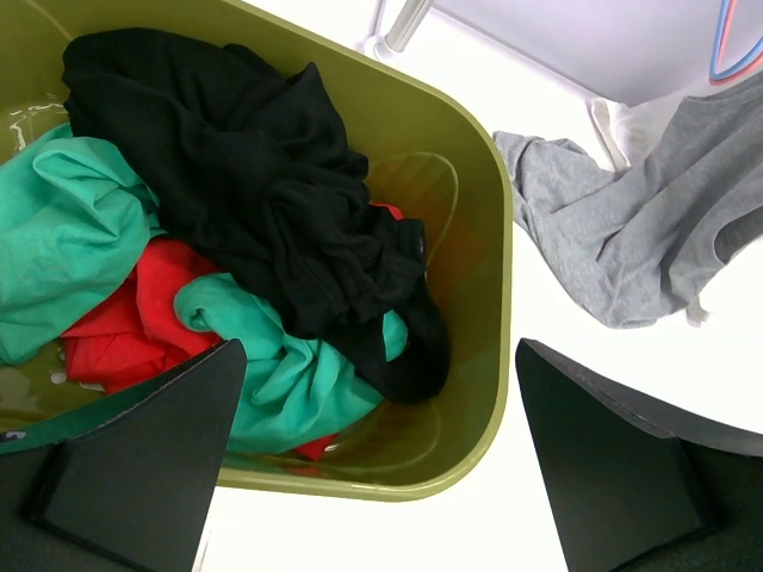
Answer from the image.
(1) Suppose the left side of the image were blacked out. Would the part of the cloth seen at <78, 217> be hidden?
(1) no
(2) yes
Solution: 2
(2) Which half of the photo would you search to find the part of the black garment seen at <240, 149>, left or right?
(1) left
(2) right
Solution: 1
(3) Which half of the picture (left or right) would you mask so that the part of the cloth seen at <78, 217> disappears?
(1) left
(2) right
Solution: 1
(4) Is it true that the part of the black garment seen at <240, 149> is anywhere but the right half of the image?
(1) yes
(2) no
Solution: 1
